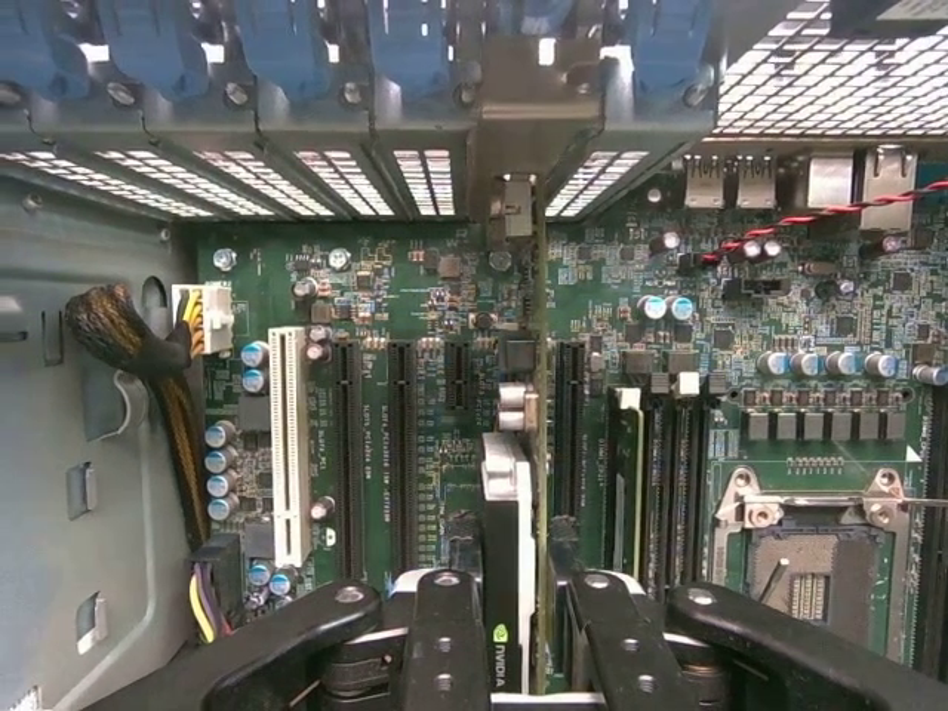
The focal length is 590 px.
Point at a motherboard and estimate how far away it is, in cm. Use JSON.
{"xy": [738, 425], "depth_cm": 21.9}
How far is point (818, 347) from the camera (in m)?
0.22
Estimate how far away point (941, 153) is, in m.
0.19
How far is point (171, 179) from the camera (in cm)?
14.2
